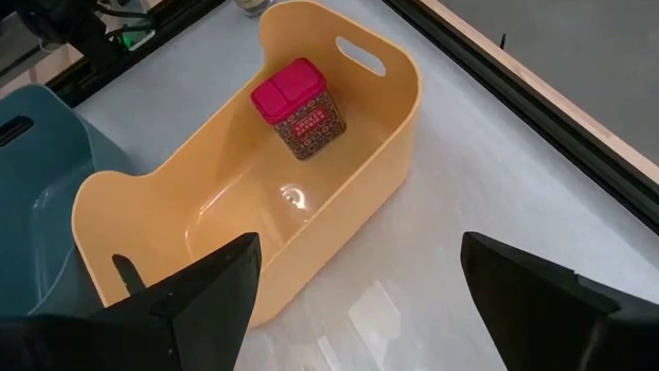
Could you estimate how far point (58,65) is from the camera? I need it in cm.
61 centimetres
How far away from the viewer does point (105,245) sit? I need it in cm.
28 centimetres
Give me the range from the camera to point (571,113). I need it in cm.
31 centimetres
Between point (330,292) and point (105,245), what's the distance? I need it in cm.
20 centimetres
Depth of point (206,156) from the viewer? I need it in cm.
36 centimetres
How far back from the lens is point (145,200)? I need it in cm.
33 centimetres
